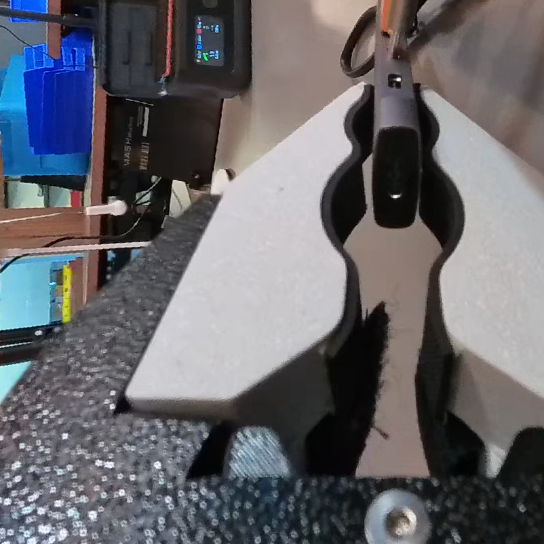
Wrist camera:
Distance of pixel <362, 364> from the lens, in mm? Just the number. 240
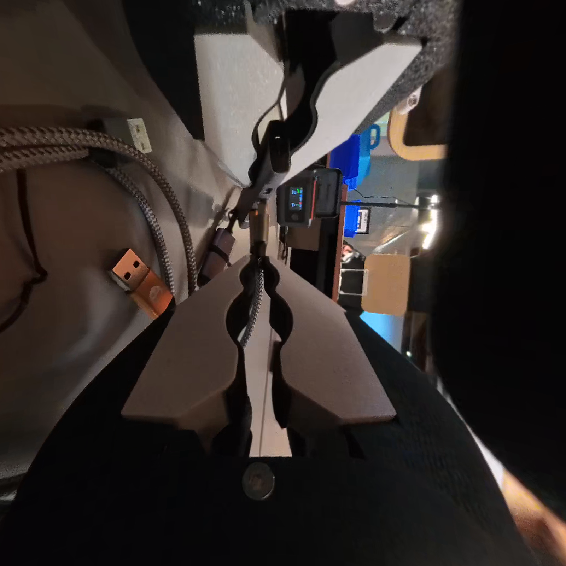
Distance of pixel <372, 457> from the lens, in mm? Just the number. 58
